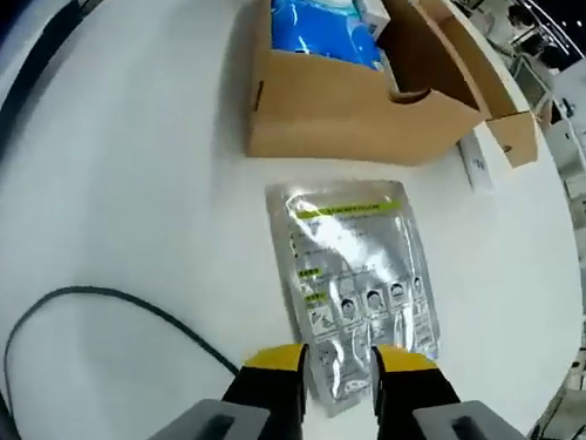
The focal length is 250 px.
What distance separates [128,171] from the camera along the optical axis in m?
0.15

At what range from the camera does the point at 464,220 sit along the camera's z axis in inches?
8.43

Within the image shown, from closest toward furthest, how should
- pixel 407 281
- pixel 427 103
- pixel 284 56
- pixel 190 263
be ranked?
pixel 284 56, pixel 427 103, pixel 190 263, pixel 407 281

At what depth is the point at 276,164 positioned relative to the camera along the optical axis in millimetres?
178

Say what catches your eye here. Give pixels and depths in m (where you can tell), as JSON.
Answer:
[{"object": "black cable", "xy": [114, 293]}, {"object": "silver foil pouch", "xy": [349, 266], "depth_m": 0.170}, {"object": "white table", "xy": [127, 126]}, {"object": "box", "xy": [336, 114], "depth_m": 0.130}]

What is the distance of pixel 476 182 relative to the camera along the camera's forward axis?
0.762 feet

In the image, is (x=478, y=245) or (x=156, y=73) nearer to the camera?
(x=156, y=73)

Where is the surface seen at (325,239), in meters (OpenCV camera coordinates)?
(0.022, 0.014, 0.171)

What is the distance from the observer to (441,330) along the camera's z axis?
0.17 metres

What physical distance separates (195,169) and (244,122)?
0.06 m

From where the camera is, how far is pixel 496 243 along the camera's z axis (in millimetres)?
222

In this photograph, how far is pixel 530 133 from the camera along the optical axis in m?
0.12

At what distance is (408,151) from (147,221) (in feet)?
0.66

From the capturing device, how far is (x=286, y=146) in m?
0.16

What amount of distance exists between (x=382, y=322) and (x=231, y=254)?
0.391ft

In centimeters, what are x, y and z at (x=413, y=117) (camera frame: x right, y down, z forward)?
(7.2, -6.5, 13.2)

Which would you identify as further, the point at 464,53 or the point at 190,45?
the point at 464,53

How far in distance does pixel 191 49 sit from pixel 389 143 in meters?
0.22
